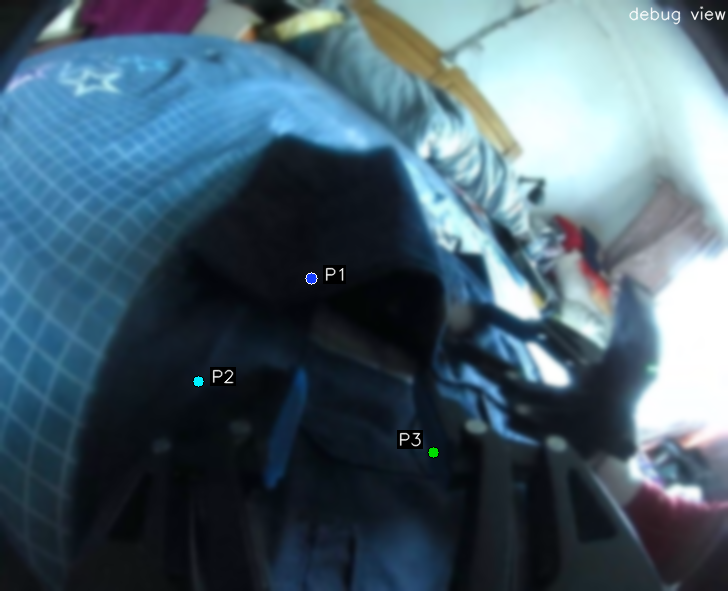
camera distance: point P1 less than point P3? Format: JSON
{"answer": false}
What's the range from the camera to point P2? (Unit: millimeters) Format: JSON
{"answer_mm": 88}
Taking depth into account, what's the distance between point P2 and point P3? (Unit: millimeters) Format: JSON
{"answer_mm": 86}
